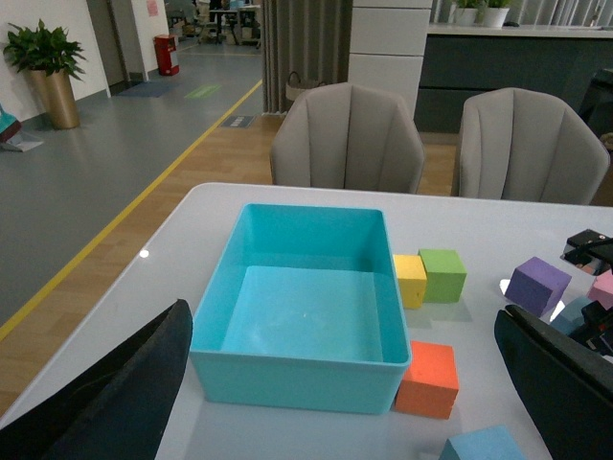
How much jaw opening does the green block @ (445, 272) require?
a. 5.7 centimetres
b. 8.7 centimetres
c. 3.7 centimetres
a

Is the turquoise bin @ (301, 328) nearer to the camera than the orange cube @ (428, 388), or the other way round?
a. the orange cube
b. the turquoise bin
a

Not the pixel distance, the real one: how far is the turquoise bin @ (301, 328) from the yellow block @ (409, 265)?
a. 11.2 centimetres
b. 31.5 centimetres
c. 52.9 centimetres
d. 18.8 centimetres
d

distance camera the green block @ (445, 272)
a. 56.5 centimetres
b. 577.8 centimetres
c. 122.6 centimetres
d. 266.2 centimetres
a

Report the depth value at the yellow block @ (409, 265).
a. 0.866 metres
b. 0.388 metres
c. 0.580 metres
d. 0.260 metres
c

